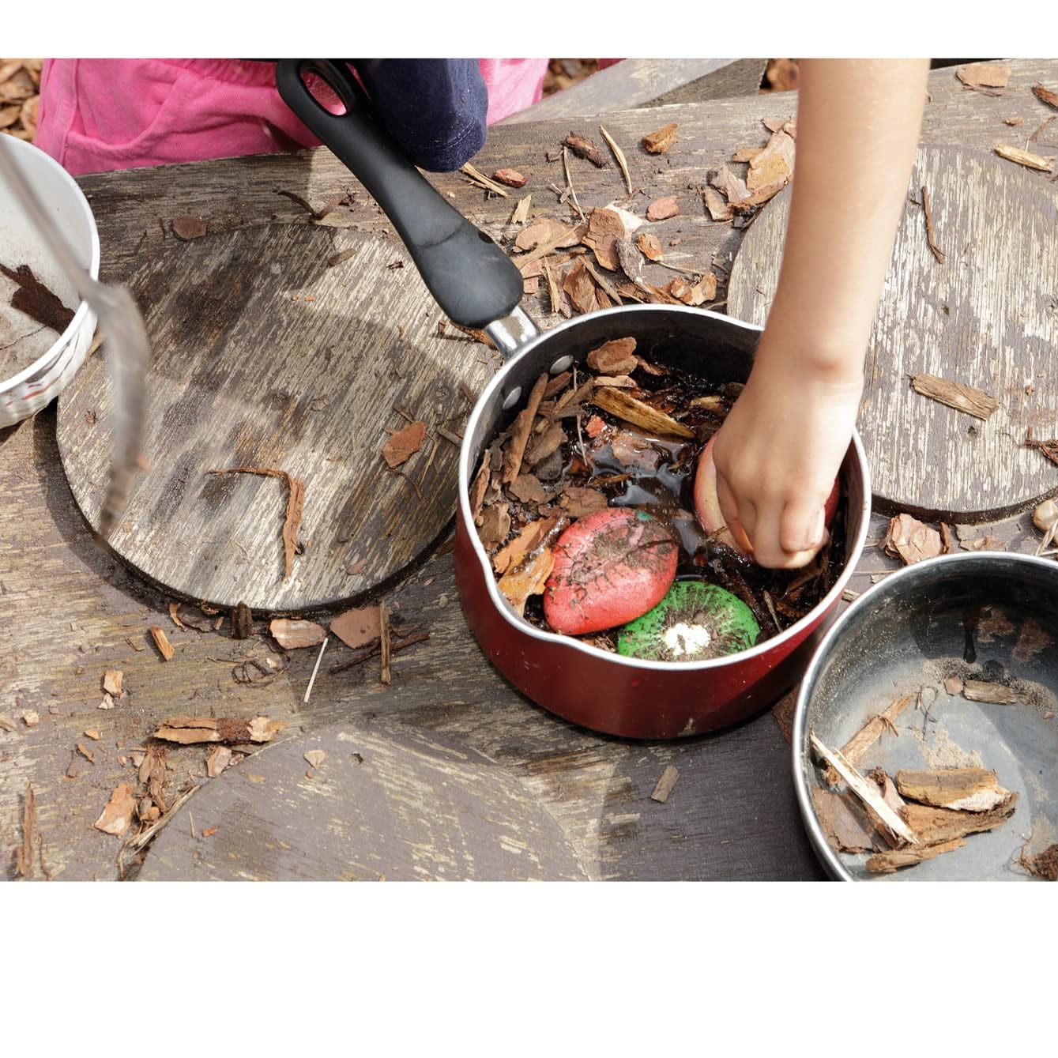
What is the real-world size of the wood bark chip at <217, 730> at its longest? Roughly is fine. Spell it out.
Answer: Five centimetres
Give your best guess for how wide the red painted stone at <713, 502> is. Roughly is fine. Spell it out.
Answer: Six centimetres
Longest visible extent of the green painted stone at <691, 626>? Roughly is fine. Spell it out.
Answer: Six centimetres
